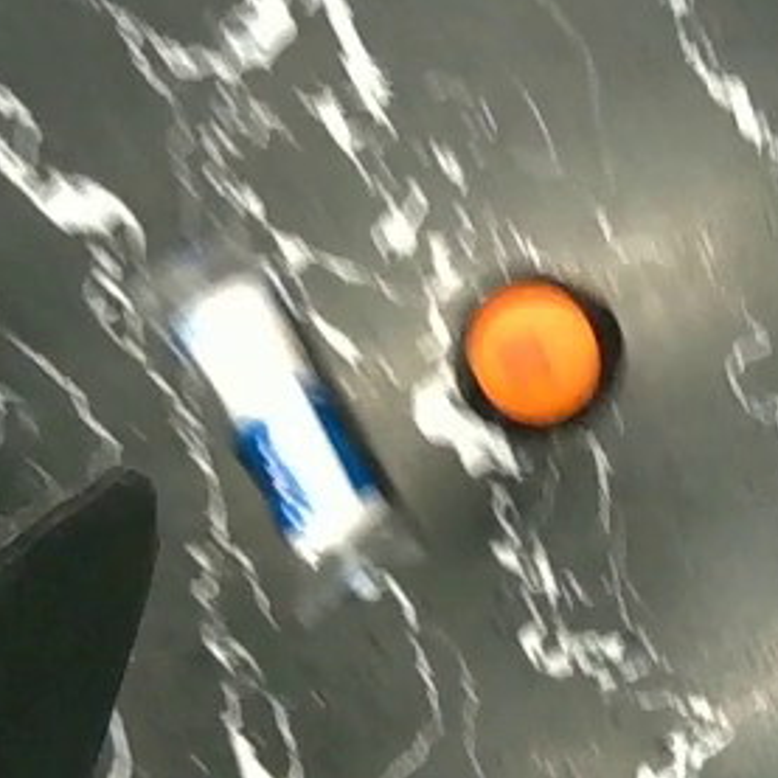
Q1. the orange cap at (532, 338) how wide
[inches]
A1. 1.2 in

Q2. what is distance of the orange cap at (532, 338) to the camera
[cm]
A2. 25.0 cm

